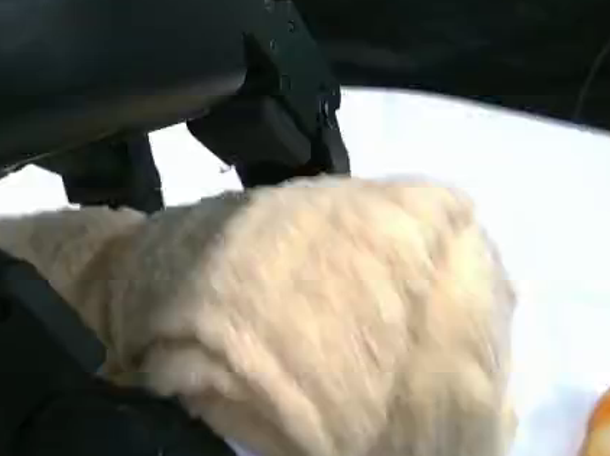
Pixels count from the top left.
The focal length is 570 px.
I'd like the distance from the camera to the spot at pixel 541,129. Use centimetres. Round it. Number only.
48
In terms of distance to the camera, which is greater: the spot at pixel 421,139 or the spot at pixel 458,6?
spot at pixel 458,6
What distance is the spot at pixel 541,404 from the camera at? Use centimetres. Round it. Number only.
27
Can you tell me which is farther away, the spot at pixel 377,132 or the spot at pixel 404,45?
spot at pixel 404,45
